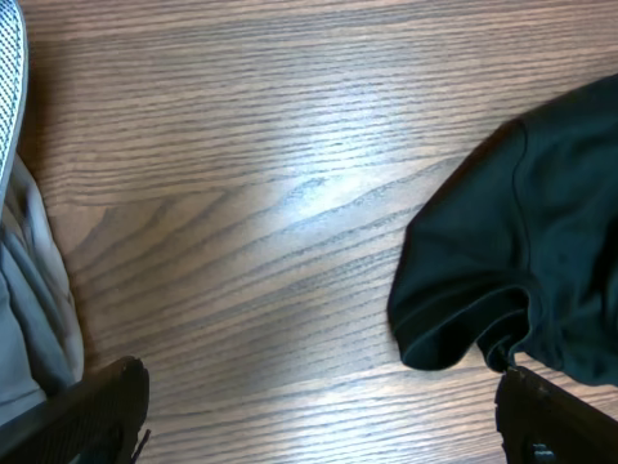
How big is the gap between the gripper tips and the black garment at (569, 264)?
23.1cm
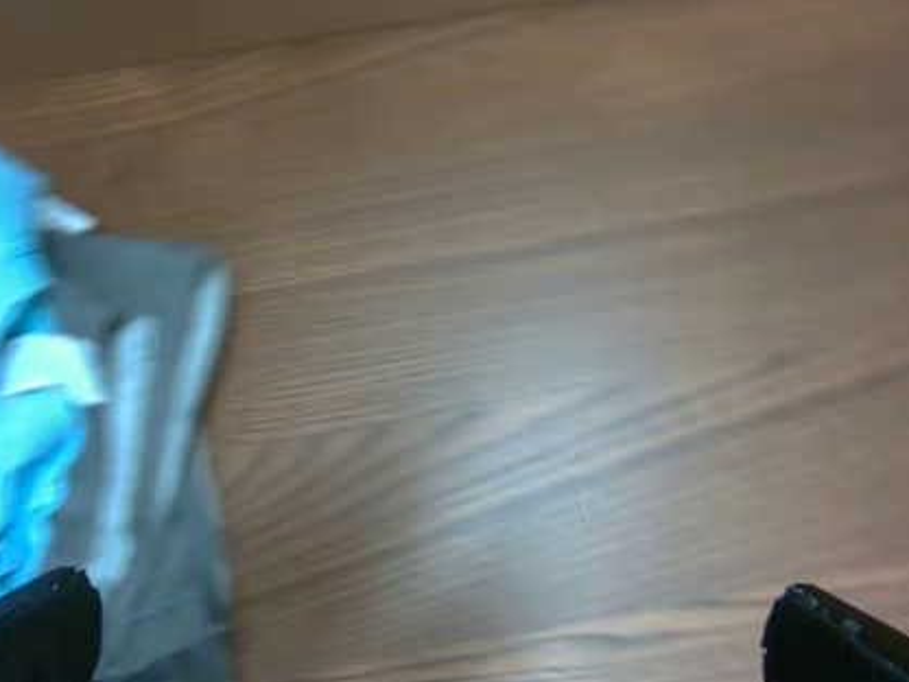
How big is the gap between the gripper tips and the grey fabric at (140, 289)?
26.5cm
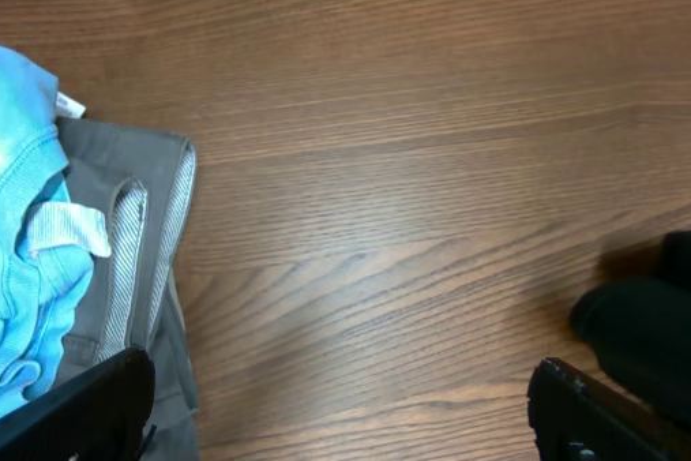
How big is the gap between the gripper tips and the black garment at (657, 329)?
28.8cm
